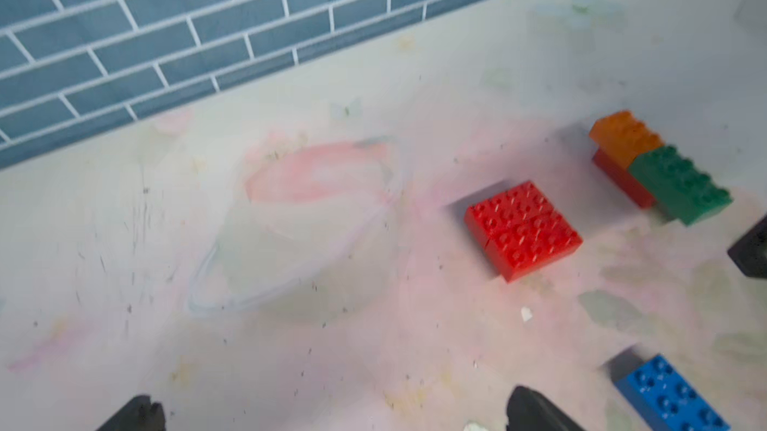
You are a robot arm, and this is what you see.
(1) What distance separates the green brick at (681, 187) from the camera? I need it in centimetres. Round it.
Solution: The green brick at (681, 187) sits about 29 centimetres away.
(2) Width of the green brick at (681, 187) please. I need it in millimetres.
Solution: 39 millimetres wide.
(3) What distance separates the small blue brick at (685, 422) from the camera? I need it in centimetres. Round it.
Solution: 23 centimetres.
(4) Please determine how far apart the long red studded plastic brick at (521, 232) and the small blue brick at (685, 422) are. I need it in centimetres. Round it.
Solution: I get 14 centimetres.
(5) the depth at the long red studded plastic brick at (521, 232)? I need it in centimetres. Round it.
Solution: Around 30 centimetres.
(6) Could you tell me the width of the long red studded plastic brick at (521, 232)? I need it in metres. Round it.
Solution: Close to 0.07 metres.
